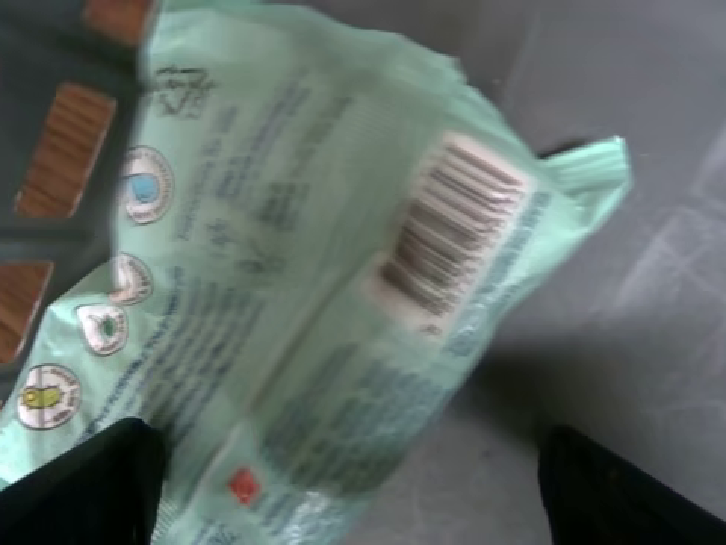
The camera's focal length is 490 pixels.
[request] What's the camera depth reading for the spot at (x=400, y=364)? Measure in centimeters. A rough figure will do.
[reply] 9 centimetres.
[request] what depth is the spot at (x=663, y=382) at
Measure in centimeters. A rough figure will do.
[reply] 9 centimetres.
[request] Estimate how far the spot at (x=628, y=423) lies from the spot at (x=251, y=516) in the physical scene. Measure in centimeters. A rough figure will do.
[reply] 7 centimetres.
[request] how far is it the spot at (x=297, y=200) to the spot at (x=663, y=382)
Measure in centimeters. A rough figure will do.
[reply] 8 centimetres.
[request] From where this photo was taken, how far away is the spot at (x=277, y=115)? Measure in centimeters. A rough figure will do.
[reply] 9 centimetres.
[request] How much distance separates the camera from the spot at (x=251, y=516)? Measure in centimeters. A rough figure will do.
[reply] 9 centimetres.
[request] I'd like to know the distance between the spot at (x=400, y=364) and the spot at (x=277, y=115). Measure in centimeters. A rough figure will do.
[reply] 5 centimetres.
